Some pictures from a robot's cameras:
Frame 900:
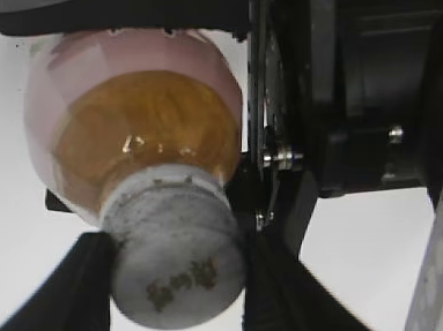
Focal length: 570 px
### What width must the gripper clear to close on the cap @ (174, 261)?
2.5 cm

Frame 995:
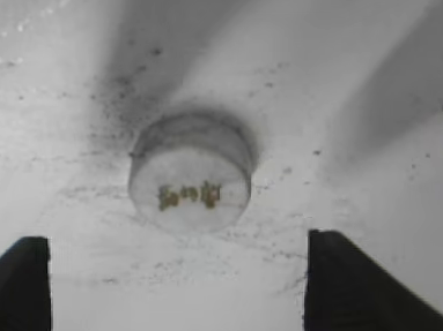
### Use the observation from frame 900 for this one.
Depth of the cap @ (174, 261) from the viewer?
10.9 cm

